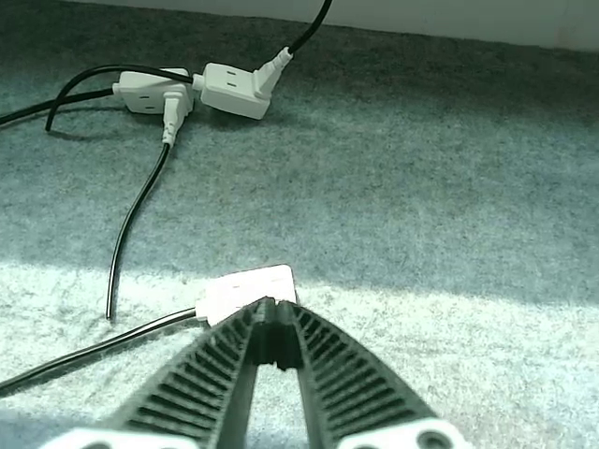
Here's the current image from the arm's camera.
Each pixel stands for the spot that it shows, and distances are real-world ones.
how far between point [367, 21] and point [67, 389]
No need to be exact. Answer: 371 millimetres
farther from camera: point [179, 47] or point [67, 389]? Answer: point [179, 47]
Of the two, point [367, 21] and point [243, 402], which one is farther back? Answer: point [367, 21]
